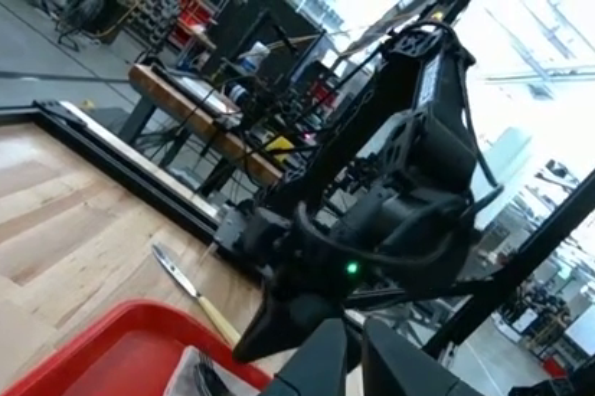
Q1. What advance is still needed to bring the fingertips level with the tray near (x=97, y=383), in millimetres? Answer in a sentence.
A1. Ignoring sideways offset, the tray near (x=97, y=383) is ahead of the fingertips along the approach axis by 211 millimetres.

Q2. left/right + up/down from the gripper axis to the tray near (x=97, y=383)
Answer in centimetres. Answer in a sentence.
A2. The alignment correction needed for the tray near (x=97, y=383) in gripper coordinates is 18.1 centimetres to the left and 15.6 centimetres down.

